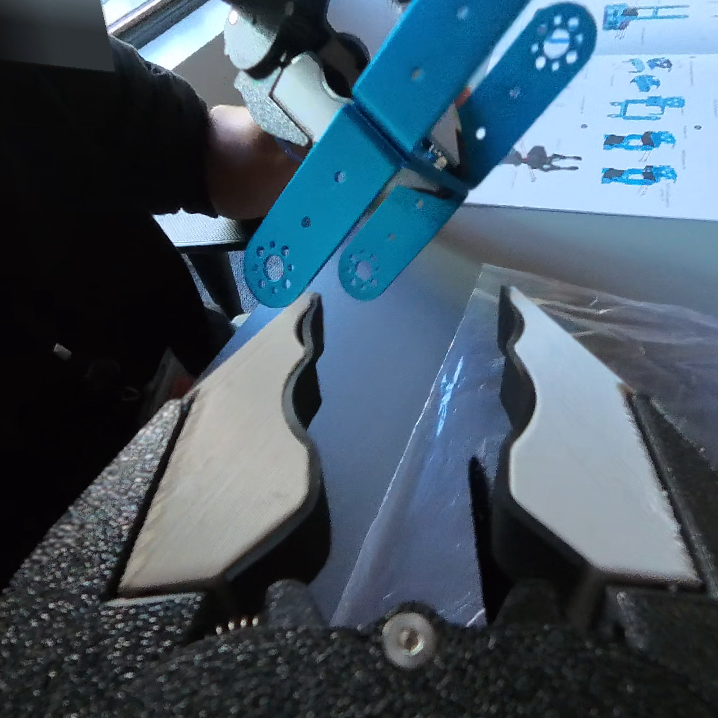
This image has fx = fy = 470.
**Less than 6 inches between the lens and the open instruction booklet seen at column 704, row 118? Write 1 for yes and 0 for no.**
0

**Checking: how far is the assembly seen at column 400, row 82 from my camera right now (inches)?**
Its depth is about 4.7 inches.

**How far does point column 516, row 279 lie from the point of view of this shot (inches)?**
Approximately 12.0 inches.

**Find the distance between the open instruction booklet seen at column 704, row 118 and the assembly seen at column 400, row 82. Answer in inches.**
About 14.3 inches apart.

